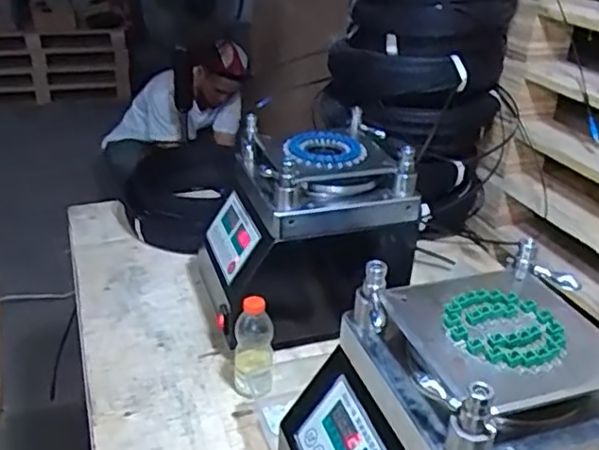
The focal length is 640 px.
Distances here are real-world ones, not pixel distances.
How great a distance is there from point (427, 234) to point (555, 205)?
0.244m

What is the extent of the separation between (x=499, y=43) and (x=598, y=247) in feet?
1.364

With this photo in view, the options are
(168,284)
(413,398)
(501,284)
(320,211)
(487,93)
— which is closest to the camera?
(413,398)

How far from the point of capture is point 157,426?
32.07 inches

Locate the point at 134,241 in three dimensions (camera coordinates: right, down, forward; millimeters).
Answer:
(-316, 32, 1221)

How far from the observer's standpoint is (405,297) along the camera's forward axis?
623mm

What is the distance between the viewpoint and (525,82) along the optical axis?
4.214 feet

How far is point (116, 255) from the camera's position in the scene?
3.879ft

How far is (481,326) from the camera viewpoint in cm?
56.9

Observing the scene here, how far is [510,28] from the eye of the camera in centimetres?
123.0

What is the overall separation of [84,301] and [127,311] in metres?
0.109

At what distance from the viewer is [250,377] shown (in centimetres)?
87.3

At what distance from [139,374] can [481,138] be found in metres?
0.826

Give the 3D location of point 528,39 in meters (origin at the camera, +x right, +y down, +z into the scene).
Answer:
(0.439, -0.356, 1.222)

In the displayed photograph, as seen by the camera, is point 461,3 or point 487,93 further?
point 487,93

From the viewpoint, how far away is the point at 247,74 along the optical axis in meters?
2.641

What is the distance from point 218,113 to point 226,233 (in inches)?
75.56

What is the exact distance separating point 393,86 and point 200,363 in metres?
0.617

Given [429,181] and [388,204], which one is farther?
[429,181]

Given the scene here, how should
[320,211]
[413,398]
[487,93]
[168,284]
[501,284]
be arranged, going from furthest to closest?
[487,93]
[168,284]
[320,211]
[501,284]
[413,398]

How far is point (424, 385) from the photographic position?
0.503 metres

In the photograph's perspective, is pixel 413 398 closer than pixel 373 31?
Yes

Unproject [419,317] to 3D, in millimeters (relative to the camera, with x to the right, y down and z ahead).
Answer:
(111, 86, 594)
